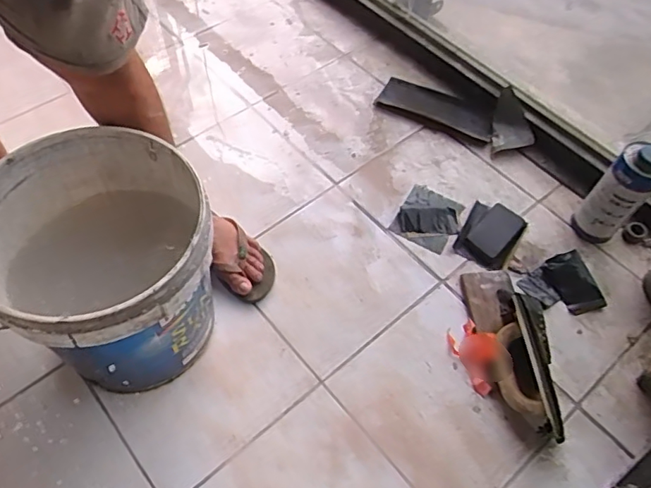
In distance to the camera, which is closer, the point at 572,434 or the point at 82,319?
the point at 82,319

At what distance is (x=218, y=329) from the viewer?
958 mm

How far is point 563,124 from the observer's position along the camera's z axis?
1189 mm

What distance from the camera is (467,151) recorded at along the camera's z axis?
124.3cm

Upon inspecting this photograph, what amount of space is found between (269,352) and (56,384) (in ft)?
1.17

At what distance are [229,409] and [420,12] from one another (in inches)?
45.81

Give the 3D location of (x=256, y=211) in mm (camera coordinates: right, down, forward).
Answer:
(-147, -68, 1107)

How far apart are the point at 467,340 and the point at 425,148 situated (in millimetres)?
490

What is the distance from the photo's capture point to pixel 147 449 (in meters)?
0.83

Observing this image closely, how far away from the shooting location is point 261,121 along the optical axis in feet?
4.16

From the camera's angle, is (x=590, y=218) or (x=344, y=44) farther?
(x=344, y=44)

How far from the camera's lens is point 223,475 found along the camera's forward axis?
824mm

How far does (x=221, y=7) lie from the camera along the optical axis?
161.0cm

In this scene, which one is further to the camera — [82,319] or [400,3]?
[400,3]

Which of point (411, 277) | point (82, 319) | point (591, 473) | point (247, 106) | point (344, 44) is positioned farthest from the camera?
point (344, 44)

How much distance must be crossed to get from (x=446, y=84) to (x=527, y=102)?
20.8cm

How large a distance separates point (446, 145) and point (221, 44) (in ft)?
2.45

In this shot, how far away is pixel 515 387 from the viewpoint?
2.929 feet

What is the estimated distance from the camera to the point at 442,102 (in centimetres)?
132.6

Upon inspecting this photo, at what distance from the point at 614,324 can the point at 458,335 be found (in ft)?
0.94

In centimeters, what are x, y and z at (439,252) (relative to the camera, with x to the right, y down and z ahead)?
(22.9, 1.6, 107.2)

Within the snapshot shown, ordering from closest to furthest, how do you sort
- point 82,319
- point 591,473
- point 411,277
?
point 82,319
point 591,473
point 411,277

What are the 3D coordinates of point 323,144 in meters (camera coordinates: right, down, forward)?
(-0.006, -0.240, 1.273)
